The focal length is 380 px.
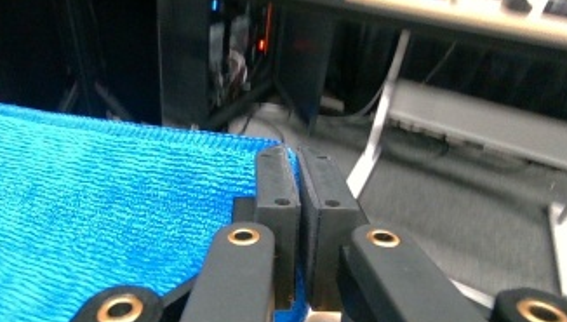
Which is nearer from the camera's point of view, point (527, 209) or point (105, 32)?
point (105, 32)

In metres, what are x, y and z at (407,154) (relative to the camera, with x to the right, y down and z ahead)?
(0.556, -0.031, 1.736)

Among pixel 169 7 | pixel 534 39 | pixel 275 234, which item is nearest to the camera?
pixel 275 234

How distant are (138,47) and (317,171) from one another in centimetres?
143.0

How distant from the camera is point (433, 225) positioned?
137.7 centimetres

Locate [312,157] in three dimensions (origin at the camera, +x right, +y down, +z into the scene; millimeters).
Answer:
(8, -1, 105)

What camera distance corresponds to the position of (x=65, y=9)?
3.900 ft

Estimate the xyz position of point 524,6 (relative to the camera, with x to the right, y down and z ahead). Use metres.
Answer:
(0.567, -0.365, 0.928)

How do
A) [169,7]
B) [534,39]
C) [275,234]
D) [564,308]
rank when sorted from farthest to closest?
[169,7]
[534,39]
[275,234]
[564,308]

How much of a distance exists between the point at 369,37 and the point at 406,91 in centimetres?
41.6

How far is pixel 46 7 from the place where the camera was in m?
1.230

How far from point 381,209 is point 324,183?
138.3 cm

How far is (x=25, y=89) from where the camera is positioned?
124.8 centimetres

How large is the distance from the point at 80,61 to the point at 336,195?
56.42 inches

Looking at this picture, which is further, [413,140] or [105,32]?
[413,140]

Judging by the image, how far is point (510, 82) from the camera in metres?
1.616

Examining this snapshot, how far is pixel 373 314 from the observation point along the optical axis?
6.8cm

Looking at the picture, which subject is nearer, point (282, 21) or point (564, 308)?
point (564, 308)

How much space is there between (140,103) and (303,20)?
0.748 meters

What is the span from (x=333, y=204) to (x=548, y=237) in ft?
5.305

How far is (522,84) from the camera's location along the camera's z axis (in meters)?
1.599

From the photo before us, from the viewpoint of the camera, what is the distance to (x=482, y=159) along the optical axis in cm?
175.9

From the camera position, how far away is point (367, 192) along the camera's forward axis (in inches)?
58.61
